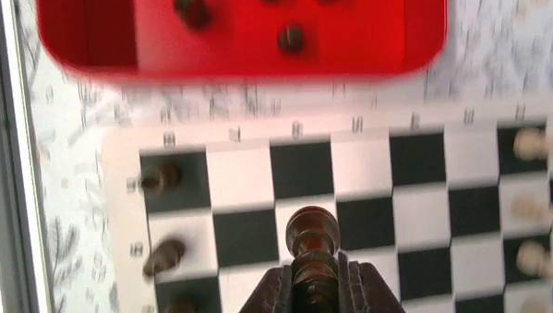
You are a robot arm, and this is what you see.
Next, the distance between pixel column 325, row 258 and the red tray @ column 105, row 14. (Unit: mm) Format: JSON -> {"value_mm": 199}
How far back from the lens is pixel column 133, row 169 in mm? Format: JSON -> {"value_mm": 235}
